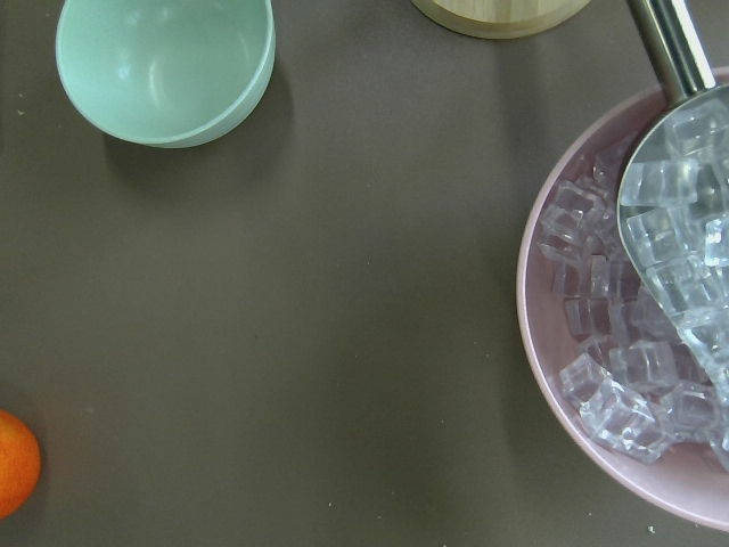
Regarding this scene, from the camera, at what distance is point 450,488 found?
1.061 feet

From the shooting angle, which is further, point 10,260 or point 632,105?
point 10,260

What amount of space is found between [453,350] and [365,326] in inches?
2.29

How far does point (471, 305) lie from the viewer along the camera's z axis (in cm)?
33.2

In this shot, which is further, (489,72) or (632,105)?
(489,72)

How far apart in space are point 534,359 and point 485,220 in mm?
129

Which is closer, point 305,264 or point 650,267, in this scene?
point 650,267

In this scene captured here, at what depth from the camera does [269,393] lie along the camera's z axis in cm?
34.2

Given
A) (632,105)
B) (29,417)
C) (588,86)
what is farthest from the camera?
(29,417)

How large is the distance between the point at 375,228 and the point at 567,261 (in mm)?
120

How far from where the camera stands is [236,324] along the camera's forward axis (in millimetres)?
349

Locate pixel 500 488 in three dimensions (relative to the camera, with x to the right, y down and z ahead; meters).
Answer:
(0.082, 0.132, 0.320)

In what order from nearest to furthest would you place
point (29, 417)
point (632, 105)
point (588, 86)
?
1. point (632, 105)
2. point (588, 86)
3. point (29, 417)

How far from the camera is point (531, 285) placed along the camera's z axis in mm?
258

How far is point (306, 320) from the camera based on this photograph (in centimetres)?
34.4

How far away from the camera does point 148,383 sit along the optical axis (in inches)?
13.88

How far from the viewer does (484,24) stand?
33.7 cm

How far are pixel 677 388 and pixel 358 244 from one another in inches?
7.66

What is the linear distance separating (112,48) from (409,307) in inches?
10.17

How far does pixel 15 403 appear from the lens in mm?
363

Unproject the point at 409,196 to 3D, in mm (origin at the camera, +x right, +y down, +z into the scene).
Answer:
(28, -49, 343)

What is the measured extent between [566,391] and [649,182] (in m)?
0.109

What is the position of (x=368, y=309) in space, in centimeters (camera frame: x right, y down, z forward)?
(0.2, 2.4, 34.0)
